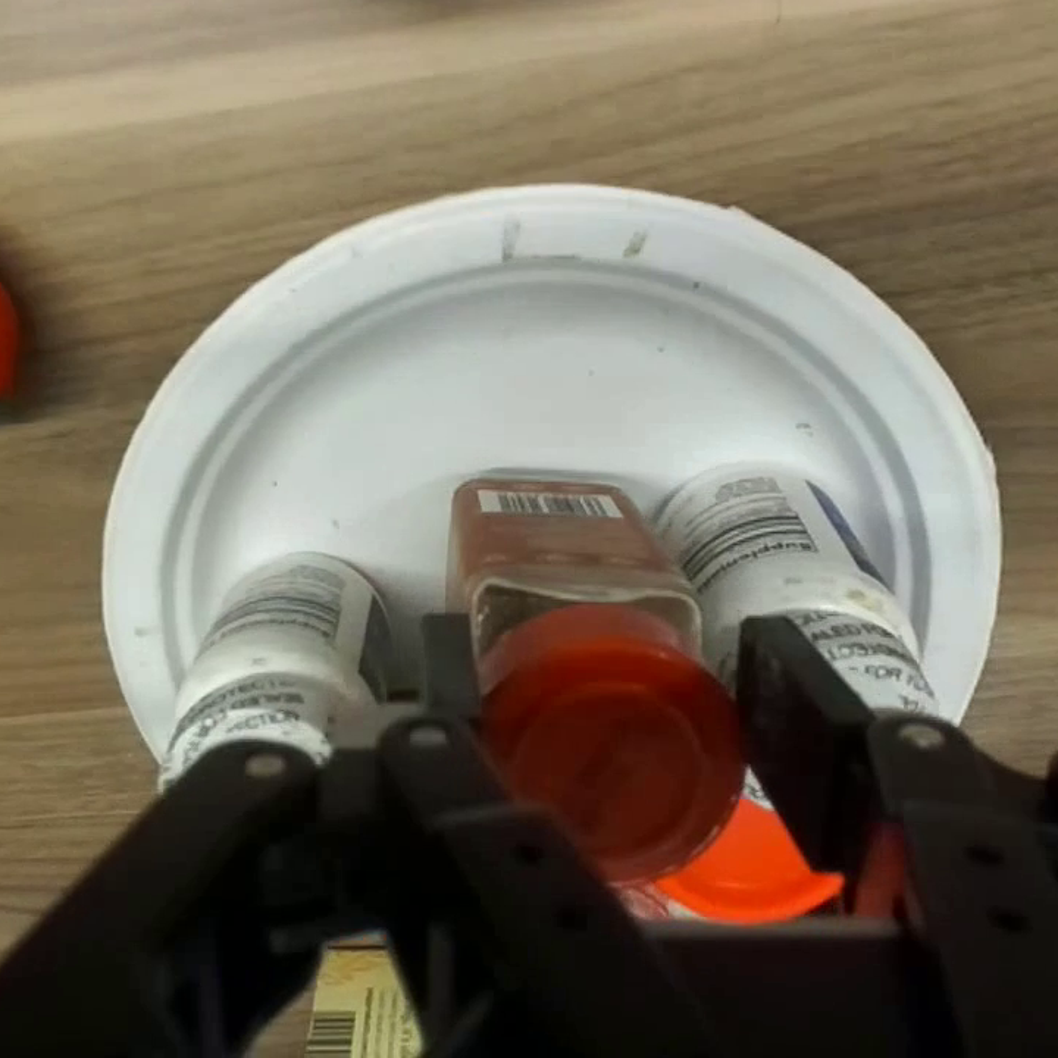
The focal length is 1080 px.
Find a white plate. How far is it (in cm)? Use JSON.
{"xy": [603, 332], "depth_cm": 25.0}
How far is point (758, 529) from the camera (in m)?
0.232
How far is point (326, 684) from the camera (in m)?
0.222
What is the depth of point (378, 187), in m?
0.243
